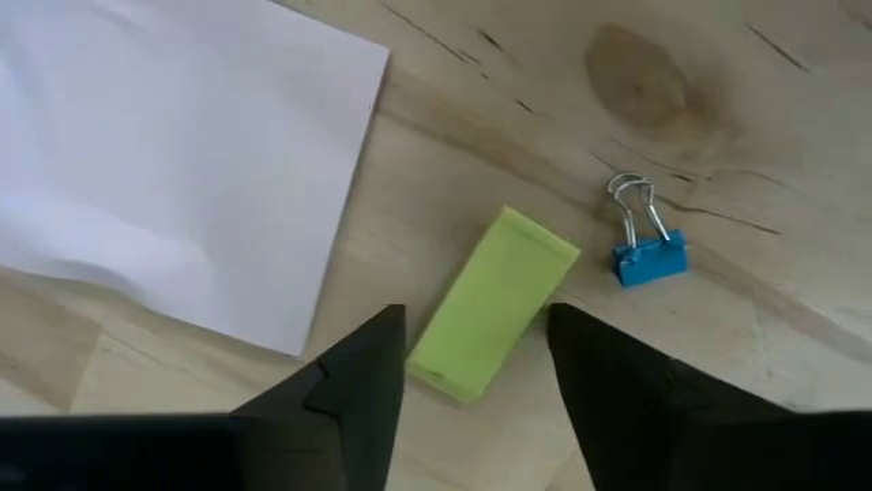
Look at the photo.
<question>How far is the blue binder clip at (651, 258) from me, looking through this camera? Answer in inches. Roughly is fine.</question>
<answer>4 in</answer>
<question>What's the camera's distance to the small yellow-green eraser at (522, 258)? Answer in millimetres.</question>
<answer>99 mm</answer>
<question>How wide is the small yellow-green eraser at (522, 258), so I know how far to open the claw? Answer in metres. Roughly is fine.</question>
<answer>0.02 m</answer>
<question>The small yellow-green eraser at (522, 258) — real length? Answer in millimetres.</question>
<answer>46 mm</answer>
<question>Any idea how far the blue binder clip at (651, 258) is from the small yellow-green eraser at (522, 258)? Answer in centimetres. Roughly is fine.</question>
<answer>3 cm</answer>
